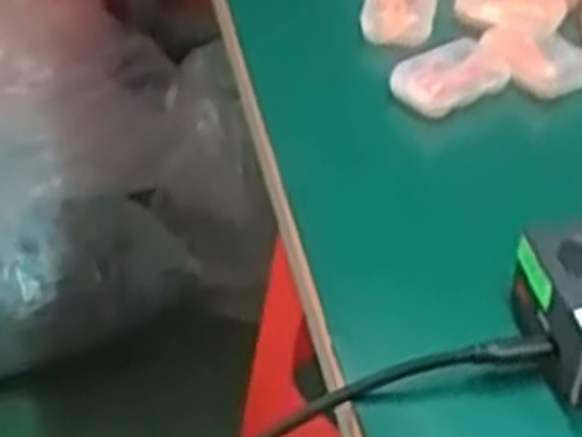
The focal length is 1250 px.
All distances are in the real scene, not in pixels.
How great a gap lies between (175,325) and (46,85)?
30.2cm

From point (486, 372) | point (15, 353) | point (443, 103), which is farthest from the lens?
point (15, 353)

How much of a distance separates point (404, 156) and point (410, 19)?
0.255ft

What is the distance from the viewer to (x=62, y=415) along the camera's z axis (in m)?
1.36

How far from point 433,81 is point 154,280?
844 mm

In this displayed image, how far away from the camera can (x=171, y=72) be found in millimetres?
1343

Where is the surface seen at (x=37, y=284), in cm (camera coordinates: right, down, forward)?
(-25.0, 6.5, 123.3)

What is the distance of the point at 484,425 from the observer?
1.432 ft

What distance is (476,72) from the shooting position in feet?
1.91

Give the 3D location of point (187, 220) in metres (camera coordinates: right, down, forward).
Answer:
(-0.112, 0.002, 1.359)

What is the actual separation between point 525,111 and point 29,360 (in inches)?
33.29

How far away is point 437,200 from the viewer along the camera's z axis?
61.5 cm

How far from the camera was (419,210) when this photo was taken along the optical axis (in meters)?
0.62

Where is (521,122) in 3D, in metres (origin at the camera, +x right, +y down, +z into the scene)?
(0.111, -0.046, 0.609)

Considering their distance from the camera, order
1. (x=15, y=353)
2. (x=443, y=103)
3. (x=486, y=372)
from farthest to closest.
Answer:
(x=15, y=353)
(x=443, y=103)
(x=486, y=372)

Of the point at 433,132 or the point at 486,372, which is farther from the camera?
the point at 433,132

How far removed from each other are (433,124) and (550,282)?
0.499 feet

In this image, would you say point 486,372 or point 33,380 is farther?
point 33,380

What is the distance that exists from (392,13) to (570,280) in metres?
0.22

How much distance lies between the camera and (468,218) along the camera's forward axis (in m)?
0.64

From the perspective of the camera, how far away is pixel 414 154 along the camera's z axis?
59.0cm

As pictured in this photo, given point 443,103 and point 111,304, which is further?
point 111,304

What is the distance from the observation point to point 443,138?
589mm
